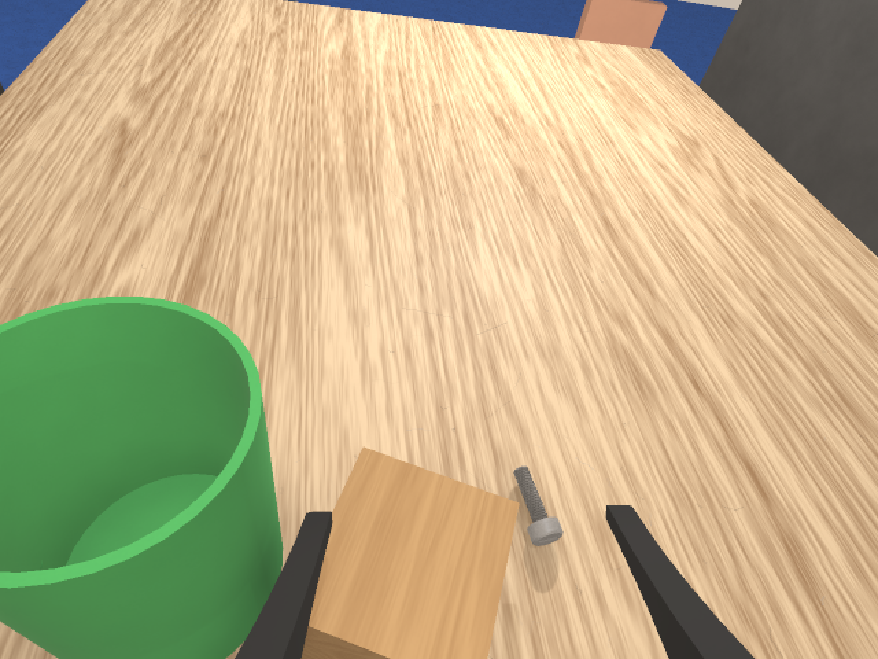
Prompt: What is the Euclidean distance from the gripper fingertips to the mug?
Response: 15.8 cm

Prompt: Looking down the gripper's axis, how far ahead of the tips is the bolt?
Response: 8.1 cm

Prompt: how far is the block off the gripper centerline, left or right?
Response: Left 1.7 cm

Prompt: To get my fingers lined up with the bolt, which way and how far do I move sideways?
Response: Right 4.0 cm

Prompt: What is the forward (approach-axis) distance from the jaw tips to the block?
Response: 2.1 cm

